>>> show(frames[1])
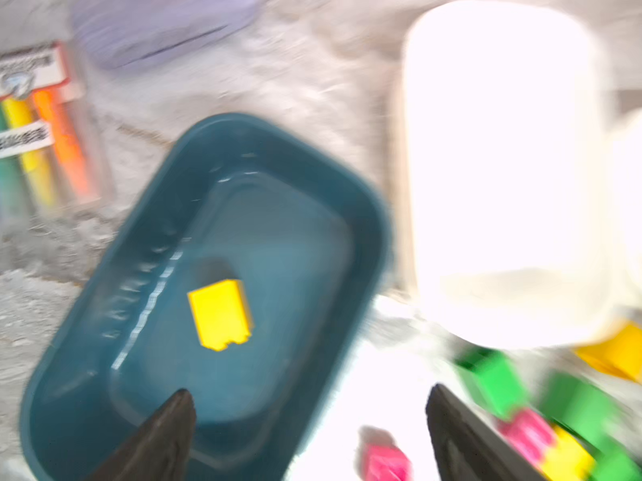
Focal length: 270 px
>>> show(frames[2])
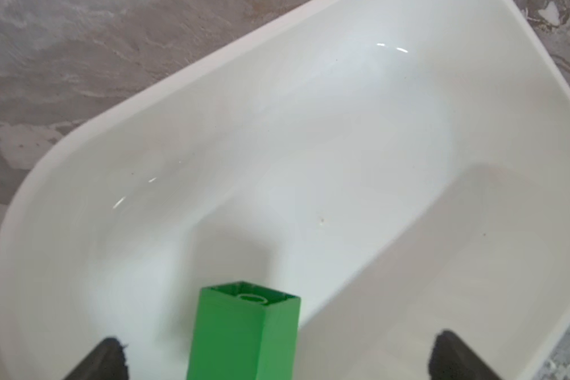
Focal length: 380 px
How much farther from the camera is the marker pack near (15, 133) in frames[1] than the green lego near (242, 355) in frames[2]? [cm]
7.2

